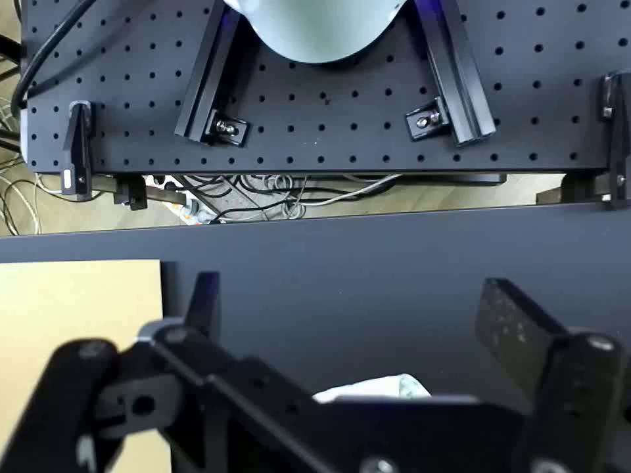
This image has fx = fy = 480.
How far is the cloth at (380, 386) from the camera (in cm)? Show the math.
Real size ≈ 9.1 cm
Endpoints: (325, 390), (421, 384)
Size in pixels = √((421 − 325)² + (390 − 384)²) = 96 px
Depth = focal length × real size ÷ size in pixels = 480 × 9.1 ÷ 96 = 45.5 cm
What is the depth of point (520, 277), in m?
0.430
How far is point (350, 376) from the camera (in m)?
0.471
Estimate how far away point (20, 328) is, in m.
0.606
